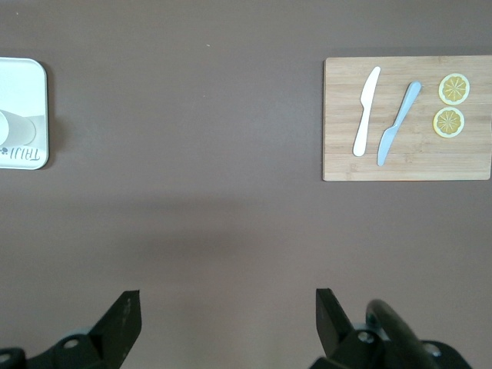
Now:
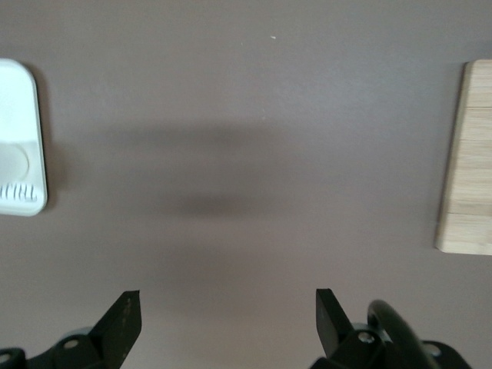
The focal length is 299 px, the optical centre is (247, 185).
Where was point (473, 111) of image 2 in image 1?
[330, 87]
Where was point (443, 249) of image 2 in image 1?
[325, 179]
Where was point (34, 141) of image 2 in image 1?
[42, 116]
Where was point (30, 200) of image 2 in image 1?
[34, 159]
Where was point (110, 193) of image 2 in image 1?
[96, 152]
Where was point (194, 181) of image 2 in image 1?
[157, 141]
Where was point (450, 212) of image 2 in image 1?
[326, 152]
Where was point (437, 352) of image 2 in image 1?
on the gripper
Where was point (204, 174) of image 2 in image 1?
[164, 136]
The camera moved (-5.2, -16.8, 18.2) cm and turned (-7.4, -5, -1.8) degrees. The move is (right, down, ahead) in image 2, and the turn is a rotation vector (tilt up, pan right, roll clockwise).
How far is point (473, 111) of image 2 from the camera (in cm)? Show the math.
Match in image 1: (330, 87)
Lens distortion: small
With the camera's turn undone = (330, 87) rotated by (7.4, 5, 1.8) degrees = (368, 42)
Shift in x = 368 - 473 = -105 px
Pixels from centre = 368 - 247 = 121 px
Depth = (focal length * move right - pixels from centre * move ahead) / shift = (299 * (-5.2) - 121 * 18.2) / (-105) = (-1554.8 - 2202.2) / (-105) = -3757 / (-105) = 35.8 cm
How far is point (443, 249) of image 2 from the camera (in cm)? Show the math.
Match in image 1: (325, 179)
Lens distortion: small
With the camera's turn undone = (325, 179) rotated by (7.4, 5, 1.8) degrees = (355, 142)
Shift in y = 142 - 249 = -107 px
Pixels from centre = 142 - 185 = -43 px
Depth = (focal length * move down - pixels from centre * move ahead) / shift = (299 * (-16.8) - (-43) * 18.2) / (-107) = (-5023.2 - (-782.6)) / (-107) = -4240.6 / (-107) = 39.6 cm
